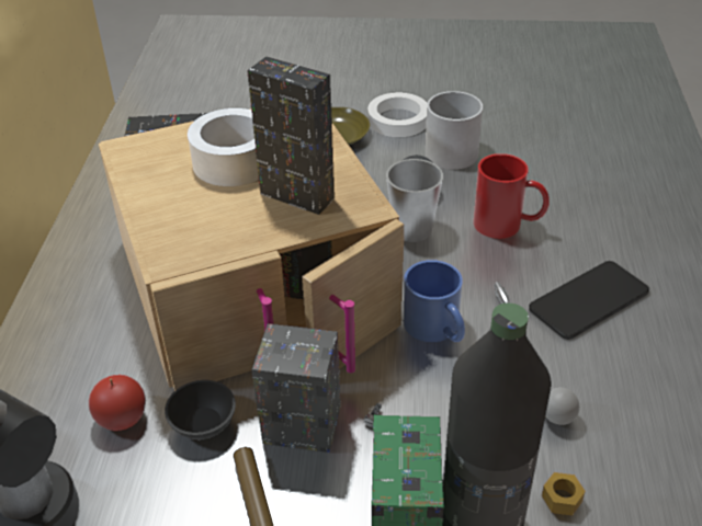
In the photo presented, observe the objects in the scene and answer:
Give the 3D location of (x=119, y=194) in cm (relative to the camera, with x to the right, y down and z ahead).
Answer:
(-28.8, -8.5, 110.9)

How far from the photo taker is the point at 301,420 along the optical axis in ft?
3.245

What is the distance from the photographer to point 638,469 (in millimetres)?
995

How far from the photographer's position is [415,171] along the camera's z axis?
129.3 cm

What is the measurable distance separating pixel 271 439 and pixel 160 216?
0.298 m

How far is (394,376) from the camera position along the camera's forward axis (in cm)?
110.5

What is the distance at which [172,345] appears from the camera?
103.6 centimetres

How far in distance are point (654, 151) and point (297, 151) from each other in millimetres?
711

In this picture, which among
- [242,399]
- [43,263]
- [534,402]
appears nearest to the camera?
[534,402]

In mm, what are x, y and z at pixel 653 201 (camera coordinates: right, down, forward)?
(462, -95, 1363)

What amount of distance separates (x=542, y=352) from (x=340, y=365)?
25.7cm

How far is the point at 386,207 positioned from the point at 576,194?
1.410ft

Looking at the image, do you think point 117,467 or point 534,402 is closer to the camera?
point 534,402

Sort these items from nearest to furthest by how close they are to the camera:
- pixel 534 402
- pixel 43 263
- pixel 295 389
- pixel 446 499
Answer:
pixel 534 402 < pixel 446 499 < pixel 295 389 < pixel 43 263

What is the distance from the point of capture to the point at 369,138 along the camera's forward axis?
1.506m

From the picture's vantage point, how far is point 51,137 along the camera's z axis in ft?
5.530

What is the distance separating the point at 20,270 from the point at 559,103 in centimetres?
99.8

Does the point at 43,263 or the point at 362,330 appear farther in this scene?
the point at 43,263

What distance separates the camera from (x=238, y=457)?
98.9cm

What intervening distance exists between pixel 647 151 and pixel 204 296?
82.5 centimetres

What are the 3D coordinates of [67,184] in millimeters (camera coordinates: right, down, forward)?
(-564, -156, 1774)

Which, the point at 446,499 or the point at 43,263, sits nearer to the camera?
the point at 446,499

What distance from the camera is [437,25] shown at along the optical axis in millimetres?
1813
